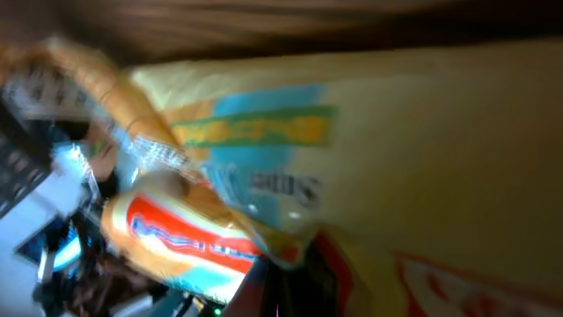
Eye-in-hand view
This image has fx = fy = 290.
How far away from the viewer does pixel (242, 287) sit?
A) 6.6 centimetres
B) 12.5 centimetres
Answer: A)
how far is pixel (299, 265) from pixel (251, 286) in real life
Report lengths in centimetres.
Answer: 1.5 centimetres
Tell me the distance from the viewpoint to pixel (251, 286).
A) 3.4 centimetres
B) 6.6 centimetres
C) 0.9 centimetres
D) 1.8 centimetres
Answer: B)
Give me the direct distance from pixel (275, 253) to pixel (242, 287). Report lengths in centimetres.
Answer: 1.7 centimetres
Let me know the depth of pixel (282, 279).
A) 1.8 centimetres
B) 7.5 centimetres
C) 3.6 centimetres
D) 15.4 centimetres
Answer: B)
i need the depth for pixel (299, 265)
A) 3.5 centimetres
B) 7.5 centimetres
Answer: B)
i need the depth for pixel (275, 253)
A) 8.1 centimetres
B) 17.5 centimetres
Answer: A)
